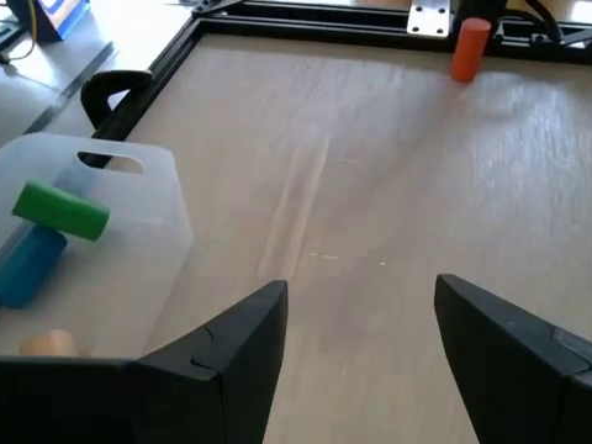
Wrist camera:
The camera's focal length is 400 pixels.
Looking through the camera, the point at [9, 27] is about 2407 millimeters away.
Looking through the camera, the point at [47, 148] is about 315 millimeters away.
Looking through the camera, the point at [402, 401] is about 253 millimeters away.
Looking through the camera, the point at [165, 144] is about 420 millimeters away.
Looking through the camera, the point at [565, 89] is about 435 millimeters away.
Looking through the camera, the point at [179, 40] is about 521 millimeters away.
